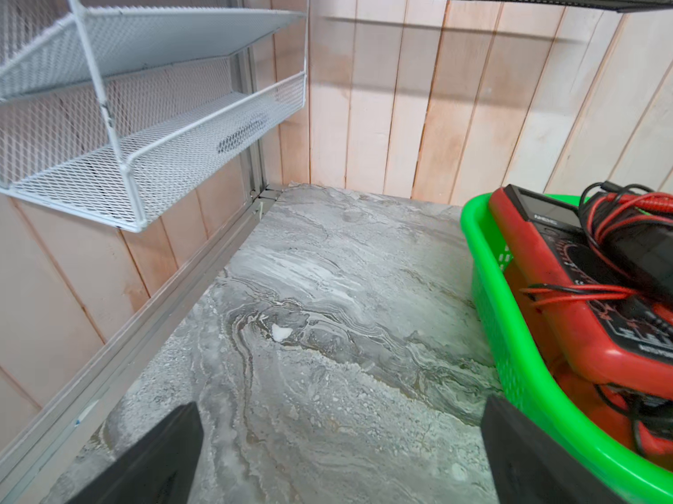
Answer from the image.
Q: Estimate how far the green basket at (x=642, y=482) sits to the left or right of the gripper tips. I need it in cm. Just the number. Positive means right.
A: +12.8
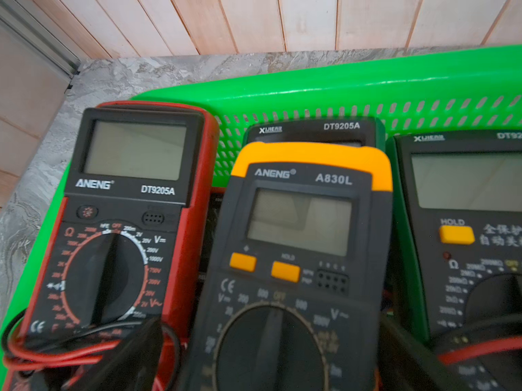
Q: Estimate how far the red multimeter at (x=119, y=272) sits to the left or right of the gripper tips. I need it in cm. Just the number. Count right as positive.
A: -8.1
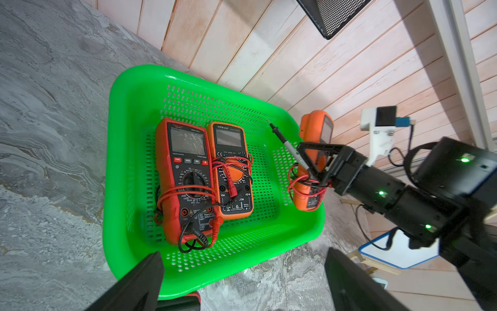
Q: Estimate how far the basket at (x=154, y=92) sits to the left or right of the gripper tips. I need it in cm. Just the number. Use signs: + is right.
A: -13.1
